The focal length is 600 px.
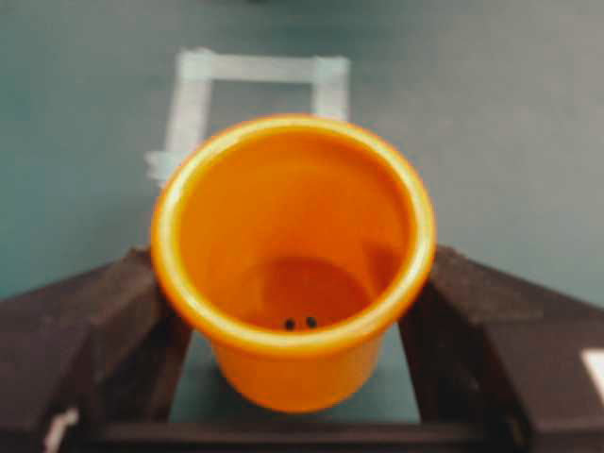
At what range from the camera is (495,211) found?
7.59 inches

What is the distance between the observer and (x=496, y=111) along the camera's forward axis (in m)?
0.215

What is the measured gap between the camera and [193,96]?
0.220m

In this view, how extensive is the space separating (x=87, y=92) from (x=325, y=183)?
12.3 centimetres

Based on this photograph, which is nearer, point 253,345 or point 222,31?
point 253,345

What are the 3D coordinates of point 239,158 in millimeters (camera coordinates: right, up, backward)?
(-11, 14, -133)

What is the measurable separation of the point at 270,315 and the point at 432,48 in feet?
0.427

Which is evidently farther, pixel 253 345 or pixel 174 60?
pixel 174 60

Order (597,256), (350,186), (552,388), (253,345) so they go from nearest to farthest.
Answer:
(552,388)
(253,345)
(350,186)
(597,256)

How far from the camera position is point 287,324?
0.168 metres

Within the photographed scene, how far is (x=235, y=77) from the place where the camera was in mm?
226

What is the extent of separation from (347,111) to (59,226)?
105 mm

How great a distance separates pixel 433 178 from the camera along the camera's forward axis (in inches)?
7.88

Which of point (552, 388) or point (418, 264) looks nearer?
point (552, 388)

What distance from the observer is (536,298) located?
9.4cm

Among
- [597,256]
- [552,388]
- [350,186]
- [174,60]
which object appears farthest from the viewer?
[174,60]

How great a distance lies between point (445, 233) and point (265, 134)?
0.271 feet

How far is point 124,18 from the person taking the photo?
0.245m

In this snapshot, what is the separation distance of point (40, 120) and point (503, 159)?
16.4 centimetres

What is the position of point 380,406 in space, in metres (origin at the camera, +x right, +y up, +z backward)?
(0.024, -0.050, -0.162)

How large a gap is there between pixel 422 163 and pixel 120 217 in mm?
101

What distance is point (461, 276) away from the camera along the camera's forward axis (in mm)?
108

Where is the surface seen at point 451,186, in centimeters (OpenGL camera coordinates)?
(5.3, 1.2, -19.8)
